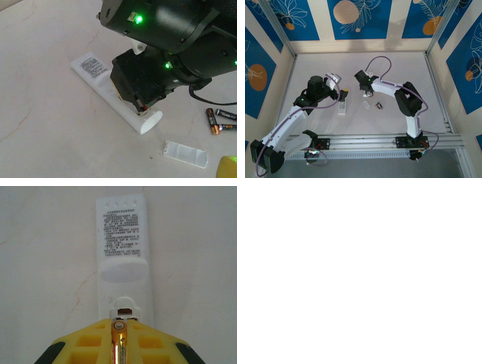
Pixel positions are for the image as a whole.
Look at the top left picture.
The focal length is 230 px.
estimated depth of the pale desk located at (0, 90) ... 40.1 cm.
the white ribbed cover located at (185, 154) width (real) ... 2.3 cm.
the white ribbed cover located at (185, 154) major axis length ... 6.2 cm.
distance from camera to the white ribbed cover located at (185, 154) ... 32.6 cm.
